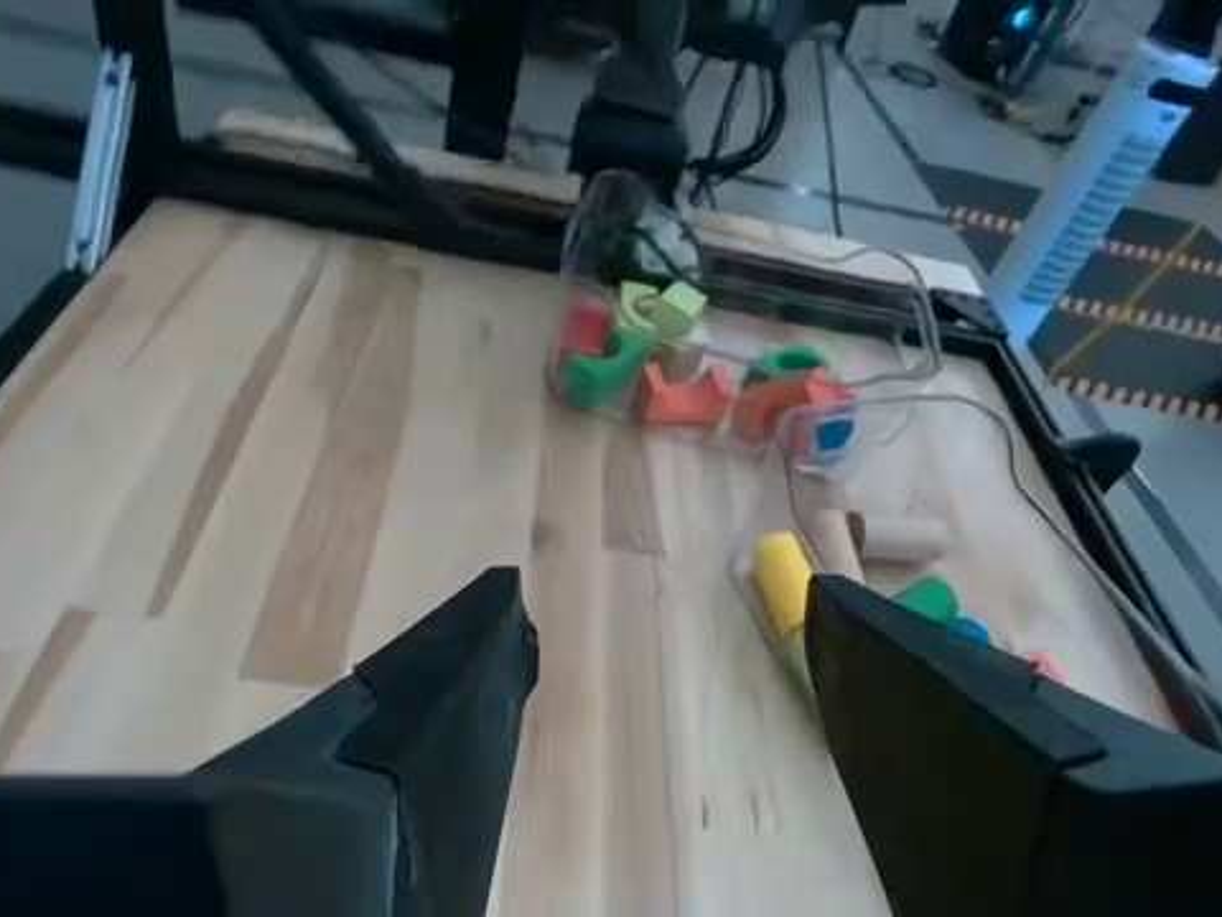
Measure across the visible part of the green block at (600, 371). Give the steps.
Physical size ≈ 7.2 cm
Opposite edges: (565, 394), (647, 343)
Apparent size = √((647 − 565)² + (394 − 343)²) = 97 px
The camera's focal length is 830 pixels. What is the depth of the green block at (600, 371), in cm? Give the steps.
Distance = focal length × physical size / apparent size = 830 × 7.2 / 97 = 61.6 cm
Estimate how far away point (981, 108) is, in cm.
451.9
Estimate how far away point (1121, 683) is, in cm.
51.9
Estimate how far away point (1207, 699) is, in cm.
50.2
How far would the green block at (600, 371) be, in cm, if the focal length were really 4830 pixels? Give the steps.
Distance = focal length × physical size / apparent size = 4830 × 7.2 / 97 = 358.5 cm
